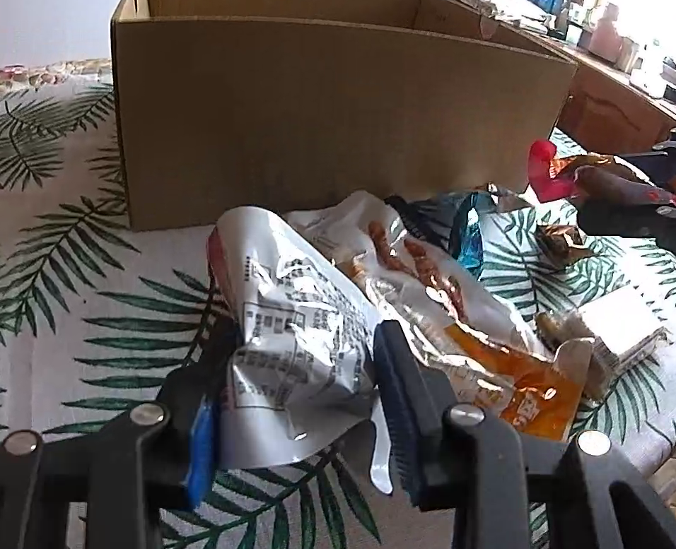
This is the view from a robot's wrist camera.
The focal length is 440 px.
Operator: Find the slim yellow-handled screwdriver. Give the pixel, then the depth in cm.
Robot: Can't see any slim yellow-handled screwdriver.
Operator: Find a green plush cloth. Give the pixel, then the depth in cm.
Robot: Not visible.
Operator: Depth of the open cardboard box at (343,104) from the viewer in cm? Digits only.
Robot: 21.4
